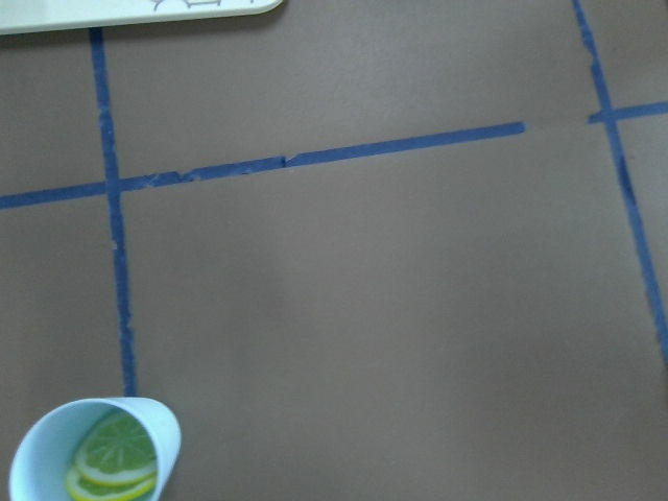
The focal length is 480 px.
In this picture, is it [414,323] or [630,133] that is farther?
[630,133]

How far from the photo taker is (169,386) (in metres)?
0.34

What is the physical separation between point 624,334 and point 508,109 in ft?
0.65

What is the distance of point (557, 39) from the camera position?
15.89 inches

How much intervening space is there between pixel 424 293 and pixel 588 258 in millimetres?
133

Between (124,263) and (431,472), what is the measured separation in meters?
0.27

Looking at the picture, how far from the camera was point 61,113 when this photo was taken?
1.201 ft

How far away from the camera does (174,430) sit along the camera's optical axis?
1.060ft

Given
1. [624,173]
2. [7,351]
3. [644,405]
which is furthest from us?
[624,173]

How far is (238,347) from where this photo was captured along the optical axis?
347mm

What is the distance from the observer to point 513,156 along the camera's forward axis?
0.38 m

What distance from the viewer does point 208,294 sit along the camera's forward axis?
35.1cm

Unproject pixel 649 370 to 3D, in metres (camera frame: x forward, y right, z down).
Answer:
(0.363, 0.237, 0.091)

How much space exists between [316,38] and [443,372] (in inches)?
10.99

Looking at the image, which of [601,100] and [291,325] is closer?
[291,325]

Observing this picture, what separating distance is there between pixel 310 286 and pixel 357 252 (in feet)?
0.14

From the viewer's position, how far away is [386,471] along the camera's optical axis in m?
0.34

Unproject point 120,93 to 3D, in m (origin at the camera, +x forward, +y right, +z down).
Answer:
(0.372, -0.165, -0.120)

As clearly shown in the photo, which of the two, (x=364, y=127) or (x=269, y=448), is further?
(x=364, y=127)

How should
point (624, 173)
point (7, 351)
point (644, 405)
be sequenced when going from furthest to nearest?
point (624, 173) → point (644, 405) → point (7, 351)

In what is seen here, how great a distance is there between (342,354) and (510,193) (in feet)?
0.59

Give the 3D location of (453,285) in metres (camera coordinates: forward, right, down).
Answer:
(0.364, 0.089, 0.028)

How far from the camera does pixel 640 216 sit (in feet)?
1.25
